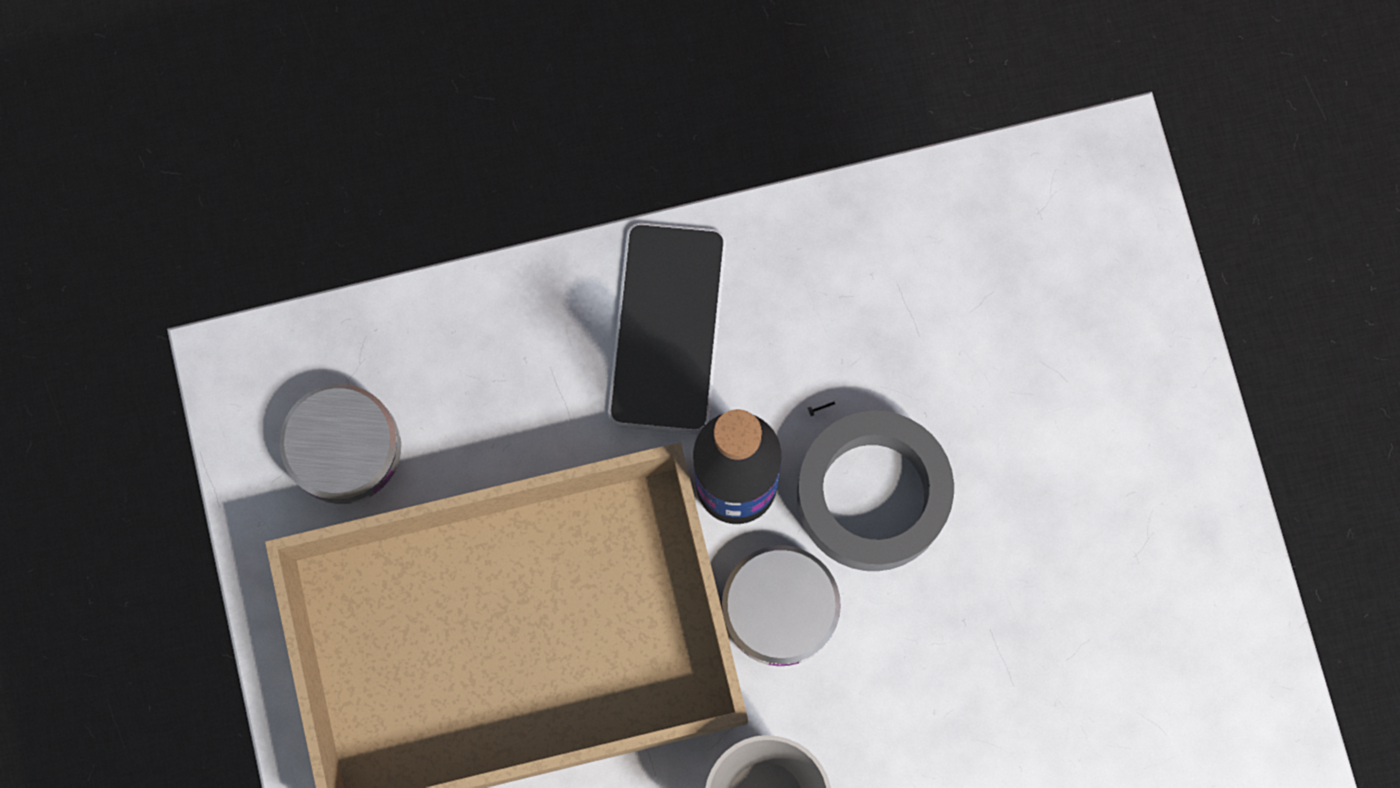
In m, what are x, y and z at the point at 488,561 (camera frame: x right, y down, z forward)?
(-0.155, 0.123, 1.667)

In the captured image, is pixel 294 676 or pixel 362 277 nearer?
pixel 294 676

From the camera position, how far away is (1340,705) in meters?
2.422

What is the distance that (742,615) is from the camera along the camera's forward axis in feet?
5.333

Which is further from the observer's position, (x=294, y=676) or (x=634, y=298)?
(x=634, y=298)

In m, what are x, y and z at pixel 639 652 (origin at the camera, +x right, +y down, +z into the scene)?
(-0.044, 0.188, 1.653)

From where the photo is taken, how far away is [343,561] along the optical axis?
1668 mm

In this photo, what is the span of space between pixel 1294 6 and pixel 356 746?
4.828ft

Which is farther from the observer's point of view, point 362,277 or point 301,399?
point 362,277

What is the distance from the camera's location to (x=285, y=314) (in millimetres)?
1706

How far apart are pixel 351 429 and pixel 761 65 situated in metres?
1.039

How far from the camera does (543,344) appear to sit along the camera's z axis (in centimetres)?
169.9

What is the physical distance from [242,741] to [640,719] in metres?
0.912

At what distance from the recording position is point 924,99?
8.366ft

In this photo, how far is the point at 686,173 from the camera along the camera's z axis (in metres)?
2.538

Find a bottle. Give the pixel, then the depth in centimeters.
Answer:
[737, 466], 149.1 centimeters

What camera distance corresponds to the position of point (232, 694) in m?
2.439

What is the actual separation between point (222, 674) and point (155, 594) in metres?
0.115
